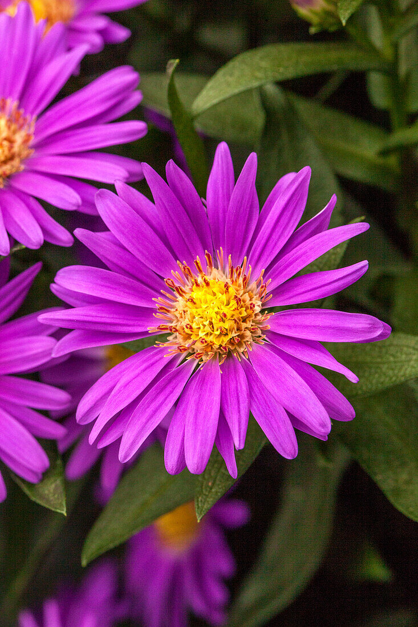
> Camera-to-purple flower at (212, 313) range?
around 106 mm
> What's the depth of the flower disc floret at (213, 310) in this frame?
around 106 mm
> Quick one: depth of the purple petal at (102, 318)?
around 98 mm
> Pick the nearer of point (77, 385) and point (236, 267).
point (236, 267)
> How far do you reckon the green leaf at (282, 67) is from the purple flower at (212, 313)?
around 30 mm
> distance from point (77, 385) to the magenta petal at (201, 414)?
around 36 mm
